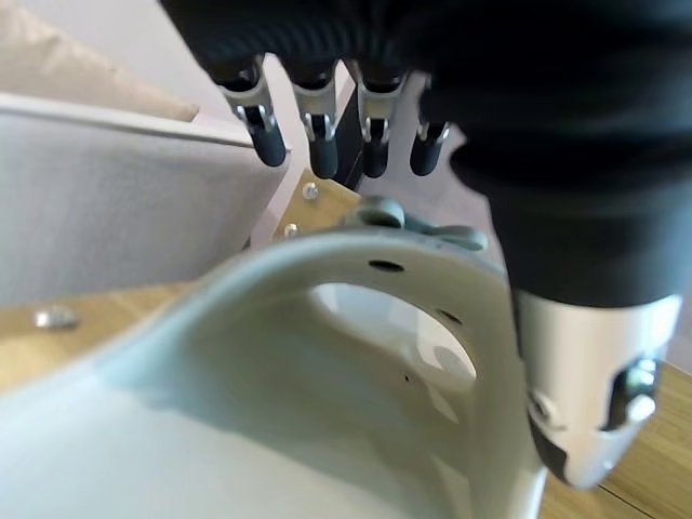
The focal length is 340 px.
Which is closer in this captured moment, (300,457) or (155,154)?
(300,457)

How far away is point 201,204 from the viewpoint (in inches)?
26.89

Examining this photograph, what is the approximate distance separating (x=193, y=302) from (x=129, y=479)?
62mm

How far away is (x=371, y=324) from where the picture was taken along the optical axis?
0.182m

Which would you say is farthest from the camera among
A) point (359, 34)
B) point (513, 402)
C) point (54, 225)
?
point (54, 225)

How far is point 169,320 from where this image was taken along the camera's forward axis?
124 millimetres

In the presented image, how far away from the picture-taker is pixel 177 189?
0.619 meters

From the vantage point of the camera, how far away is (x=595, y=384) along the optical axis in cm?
6.9

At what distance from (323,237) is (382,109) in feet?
0.248

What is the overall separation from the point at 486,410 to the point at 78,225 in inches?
25.28

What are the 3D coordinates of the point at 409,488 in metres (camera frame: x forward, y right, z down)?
(0.137, 0.022, 0.084)

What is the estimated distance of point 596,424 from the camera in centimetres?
7.3

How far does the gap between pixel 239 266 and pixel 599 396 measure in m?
0.111

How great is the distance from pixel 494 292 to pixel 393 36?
8.0 centimetres

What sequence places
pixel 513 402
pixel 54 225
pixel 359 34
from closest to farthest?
pixel 359 34, pixel 513 402, pixel 54 225

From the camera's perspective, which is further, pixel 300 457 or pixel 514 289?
pixel 300 457

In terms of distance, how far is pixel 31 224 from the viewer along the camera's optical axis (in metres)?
0.489

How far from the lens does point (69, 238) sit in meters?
0.540

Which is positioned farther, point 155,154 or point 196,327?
point 155,154

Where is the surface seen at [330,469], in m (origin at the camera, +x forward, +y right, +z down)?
(0.132, -0.009, 0.074)

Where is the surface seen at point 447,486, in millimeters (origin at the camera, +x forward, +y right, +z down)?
(142, 39, 87)

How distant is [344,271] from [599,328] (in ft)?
0.282

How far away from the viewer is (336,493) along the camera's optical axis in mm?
130
